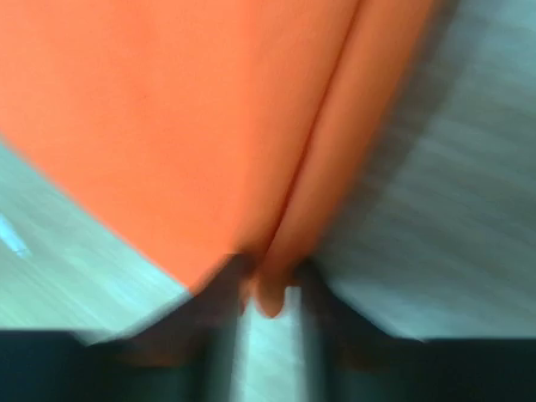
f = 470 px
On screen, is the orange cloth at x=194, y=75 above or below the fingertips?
Above
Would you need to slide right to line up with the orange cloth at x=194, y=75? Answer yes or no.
No
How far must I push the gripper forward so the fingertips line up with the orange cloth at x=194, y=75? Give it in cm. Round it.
4 cm
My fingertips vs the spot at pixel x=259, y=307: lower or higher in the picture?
Higher
